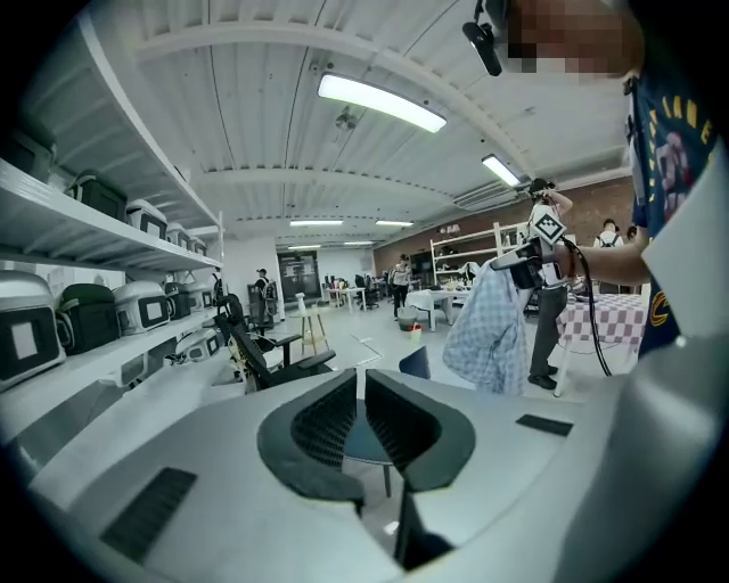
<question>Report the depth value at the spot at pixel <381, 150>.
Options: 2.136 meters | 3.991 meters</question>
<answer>2.136 meters</answer>
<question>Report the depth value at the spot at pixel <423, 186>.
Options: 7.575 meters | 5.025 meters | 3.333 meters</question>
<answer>3.333 meters</answer>
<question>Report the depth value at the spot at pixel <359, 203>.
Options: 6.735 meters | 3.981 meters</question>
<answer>3.981 meters</answer>
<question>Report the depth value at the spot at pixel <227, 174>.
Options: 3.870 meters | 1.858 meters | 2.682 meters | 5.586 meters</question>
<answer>1.858 meters</answer>
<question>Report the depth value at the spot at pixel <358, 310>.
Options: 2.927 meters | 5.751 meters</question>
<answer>5.751 meters</answer>
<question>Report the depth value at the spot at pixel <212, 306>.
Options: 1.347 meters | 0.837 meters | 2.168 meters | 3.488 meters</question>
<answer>1.347 meters</answer>
